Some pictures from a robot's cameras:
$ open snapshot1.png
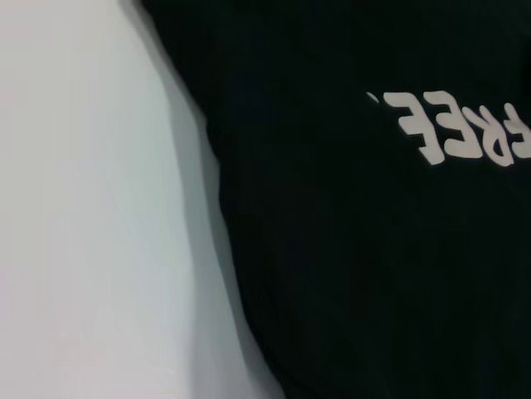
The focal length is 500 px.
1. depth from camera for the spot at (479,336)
26.2 cm from the camera.
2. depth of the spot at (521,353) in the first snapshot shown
27.6 cm.
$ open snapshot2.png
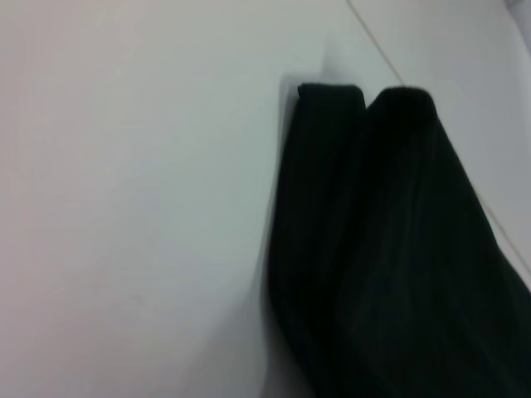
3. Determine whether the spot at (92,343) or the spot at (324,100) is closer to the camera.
The spot at (92,343).
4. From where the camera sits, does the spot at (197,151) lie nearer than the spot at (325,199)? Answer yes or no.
yes
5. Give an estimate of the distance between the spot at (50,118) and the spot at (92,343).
Around 6.4 cm, point to point.
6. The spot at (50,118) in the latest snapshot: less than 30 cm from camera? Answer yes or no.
yes
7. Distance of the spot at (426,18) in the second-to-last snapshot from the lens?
I'd say 38.4 cm.
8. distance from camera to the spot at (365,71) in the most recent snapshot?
The depth is 32.4 cm.
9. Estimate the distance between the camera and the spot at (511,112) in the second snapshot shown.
Estimated at 63.3 cm.
